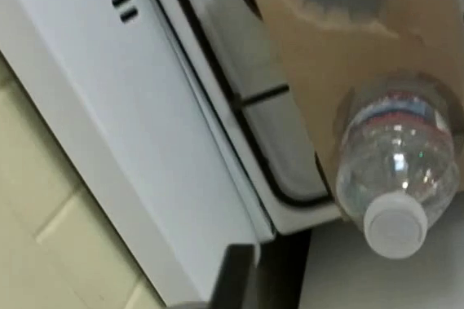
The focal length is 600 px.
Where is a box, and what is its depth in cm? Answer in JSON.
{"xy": [373, 44], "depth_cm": 34.8}
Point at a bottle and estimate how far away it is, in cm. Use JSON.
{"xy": [398, 162], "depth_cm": 30.3}
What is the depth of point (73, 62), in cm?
37.8
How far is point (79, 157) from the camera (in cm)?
40.0
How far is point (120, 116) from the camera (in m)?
0.406
